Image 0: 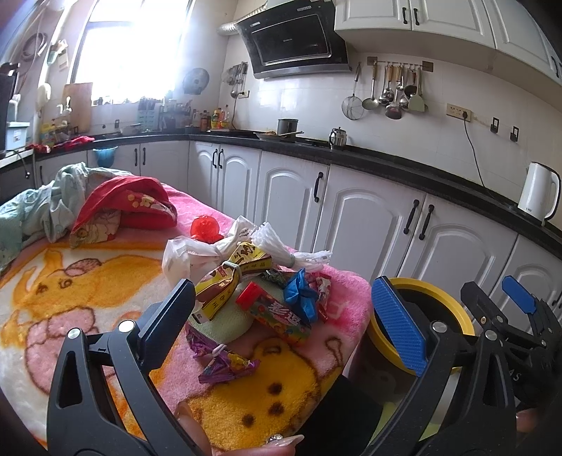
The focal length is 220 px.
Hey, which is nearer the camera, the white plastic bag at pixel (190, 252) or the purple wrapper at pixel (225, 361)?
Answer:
purple wrapper
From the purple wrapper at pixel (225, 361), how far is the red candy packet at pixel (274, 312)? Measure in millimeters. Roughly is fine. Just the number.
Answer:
76
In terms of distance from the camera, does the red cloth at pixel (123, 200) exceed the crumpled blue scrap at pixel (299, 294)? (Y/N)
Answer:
Y
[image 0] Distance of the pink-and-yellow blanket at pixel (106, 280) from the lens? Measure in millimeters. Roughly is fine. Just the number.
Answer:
246
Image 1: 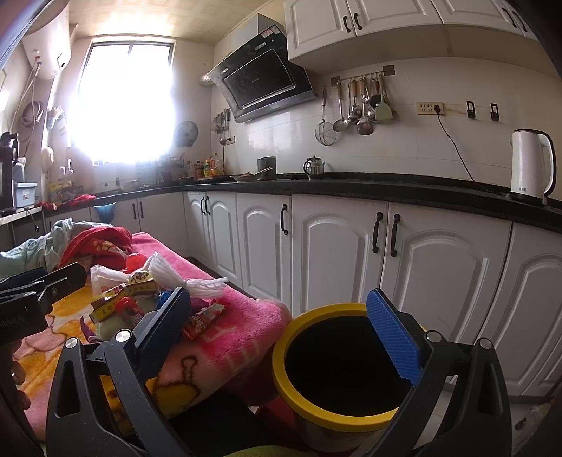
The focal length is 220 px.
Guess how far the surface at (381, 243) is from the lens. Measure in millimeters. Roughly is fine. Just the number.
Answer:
613
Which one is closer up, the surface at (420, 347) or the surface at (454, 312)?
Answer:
surface at (420, 347)
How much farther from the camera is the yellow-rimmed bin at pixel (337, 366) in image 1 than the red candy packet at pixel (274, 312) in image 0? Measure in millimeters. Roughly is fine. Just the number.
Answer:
190
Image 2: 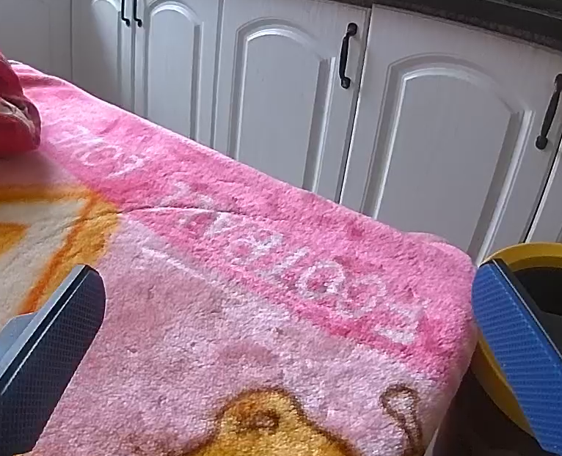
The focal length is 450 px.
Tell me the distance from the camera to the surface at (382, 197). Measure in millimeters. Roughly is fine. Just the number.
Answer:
897
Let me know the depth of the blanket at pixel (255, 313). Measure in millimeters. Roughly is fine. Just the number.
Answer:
278
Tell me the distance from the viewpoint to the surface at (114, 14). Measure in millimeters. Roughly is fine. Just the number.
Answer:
1260
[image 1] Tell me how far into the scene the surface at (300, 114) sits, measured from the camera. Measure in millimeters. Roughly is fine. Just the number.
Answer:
1373
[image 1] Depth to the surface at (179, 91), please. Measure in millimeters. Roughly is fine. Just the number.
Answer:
1933
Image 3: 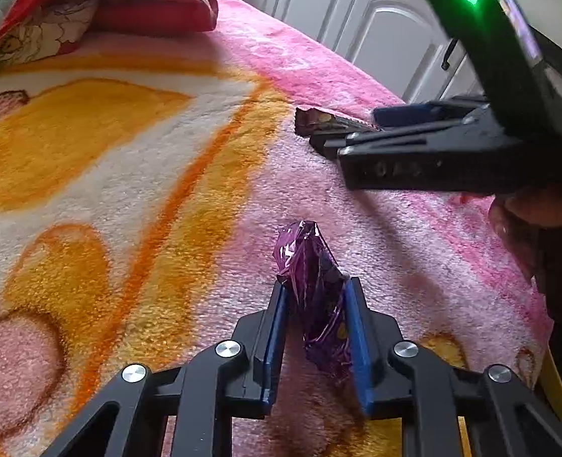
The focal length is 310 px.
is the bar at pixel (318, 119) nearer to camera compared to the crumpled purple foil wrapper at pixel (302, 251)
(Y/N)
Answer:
N
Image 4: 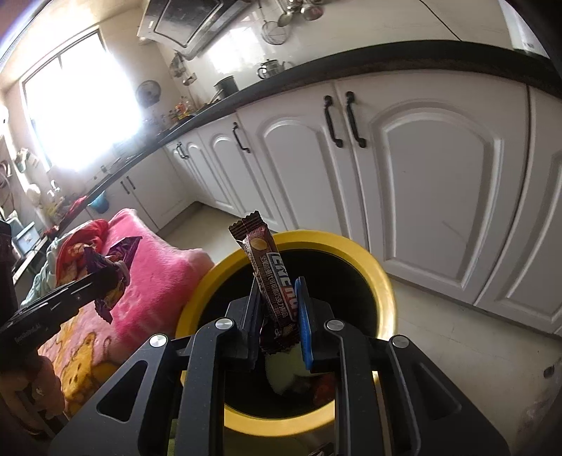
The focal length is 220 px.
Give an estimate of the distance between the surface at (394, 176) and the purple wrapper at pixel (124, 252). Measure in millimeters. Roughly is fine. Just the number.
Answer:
489
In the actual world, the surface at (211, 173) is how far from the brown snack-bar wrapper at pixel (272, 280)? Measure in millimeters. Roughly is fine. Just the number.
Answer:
1174
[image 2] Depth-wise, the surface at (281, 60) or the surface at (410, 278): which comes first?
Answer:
surface at (410, 278)
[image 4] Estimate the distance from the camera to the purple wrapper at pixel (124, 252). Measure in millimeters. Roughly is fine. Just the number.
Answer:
147
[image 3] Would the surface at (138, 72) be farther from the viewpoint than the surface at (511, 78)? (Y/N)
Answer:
Y
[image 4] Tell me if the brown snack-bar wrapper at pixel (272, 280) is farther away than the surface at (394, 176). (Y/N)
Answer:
N
